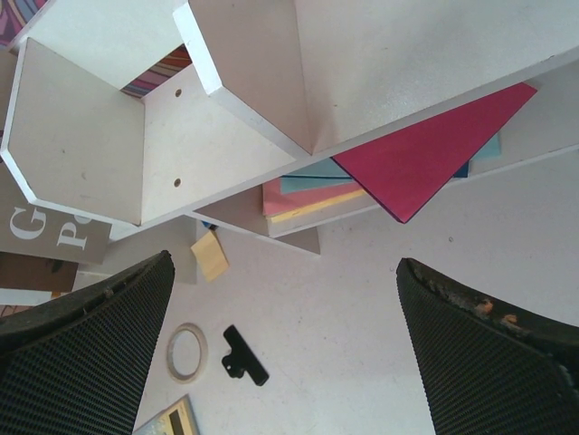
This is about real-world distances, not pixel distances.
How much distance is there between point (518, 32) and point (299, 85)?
0.13 meters

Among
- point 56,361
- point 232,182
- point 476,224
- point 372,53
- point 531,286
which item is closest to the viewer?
point 56,361

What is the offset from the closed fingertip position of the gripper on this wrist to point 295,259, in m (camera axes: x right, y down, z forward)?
(0.011, 0.038, 0.375)

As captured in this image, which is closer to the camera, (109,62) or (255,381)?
(109,62)

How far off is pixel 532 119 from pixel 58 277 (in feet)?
1.49

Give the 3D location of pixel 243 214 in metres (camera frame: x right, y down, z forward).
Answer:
(-0.047, -0.007, 0.375)

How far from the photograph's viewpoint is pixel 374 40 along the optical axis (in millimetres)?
233

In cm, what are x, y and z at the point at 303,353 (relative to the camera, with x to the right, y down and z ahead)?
(2.0, 17.8, 48.2)

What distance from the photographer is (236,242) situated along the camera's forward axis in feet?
1.95

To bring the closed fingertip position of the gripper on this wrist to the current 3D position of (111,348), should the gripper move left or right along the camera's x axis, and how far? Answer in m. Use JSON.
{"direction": "left", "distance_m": 0.048}

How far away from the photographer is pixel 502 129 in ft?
0.96

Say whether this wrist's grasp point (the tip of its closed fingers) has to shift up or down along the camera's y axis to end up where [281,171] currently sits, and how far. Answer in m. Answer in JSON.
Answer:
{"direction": "up", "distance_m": 0.053}

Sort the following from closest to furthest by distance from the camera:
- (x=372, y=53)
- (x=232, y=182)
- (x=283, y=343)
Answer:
1. (x=372, y=53)
2. (x=232, y=182)
3. (x=283, y=343)

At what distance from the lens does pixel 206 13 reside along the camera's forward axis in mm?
172

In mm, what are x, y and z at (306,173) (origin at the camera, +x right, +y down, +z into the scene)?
(19, -51, 382)

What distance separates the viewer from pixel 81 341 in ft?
0.28

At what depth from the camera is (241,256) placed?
583 mm

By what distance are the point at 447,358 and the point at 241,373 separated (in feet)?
1.55

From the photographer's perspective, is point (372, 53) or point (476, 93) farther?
point (372, 53)

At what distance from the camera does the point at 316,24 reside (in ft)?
0.87

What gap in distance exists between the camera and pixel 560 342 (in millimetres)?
64

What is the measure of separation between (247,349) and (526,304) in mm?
361

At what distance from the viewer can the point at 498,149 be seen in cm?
29.2

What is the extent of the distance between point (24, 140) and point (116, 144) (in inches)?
2.96

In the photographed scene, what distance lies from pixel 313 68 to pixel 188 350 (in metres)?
0.51

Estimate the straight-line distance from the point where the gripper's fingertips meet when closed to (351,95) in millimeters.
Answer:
137

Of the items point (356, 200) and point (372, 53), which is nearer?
point (372, 53)
